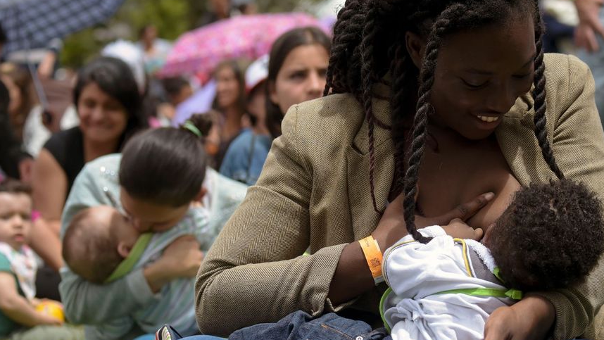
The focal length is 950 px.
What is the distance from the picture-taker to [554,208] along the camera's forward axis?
215 centimetres

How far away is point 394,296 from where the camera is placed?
2374mm

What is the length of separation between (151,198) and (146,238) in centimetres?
24

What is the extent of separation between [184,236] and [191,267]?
0.48 ft

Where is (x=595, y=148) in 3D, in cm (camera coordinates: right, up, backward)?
(77, 6, -249)

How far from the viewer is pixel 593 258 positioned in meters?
2.18

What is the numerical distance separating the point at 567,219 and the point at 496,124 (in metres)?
0.38

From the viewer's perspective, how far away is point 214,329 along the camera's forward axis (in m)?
2.51

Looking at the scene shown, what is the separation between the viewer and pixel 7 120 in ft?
25.4

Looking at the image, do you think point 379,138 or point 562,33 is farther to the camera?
point 562,33

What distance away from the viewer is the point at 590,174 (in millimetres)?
2436

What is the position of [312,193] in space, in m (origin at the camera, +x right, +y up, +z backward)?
(0.03, -0.06, -2.55)

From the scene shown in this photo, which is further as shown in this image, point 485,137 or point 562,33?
point 562,33

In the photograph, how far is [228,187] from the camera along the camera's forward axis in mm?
4104

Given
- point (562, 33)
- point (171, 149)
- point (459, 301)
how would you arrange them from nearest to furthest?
point (459, 301) < point (171, 149) < point (562, 33)

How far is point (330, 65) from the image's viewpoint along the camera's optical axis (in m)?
2.70

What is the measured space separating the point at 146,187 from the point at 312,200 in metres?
1.24

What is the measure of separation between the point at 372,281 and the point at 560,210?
0.50 m

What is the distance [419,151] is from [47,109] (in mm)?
6957

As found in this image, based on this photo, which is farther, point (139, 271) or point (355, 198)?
point (139, 271)

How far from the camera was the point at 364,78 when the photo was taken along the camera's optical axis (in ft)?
8.26

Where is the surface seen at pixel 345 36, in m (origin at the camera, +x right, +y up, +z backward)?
(0.12, 0.37, -2.65)

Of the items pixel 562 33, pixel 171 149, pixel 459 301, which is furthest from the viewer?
pixel 562 33
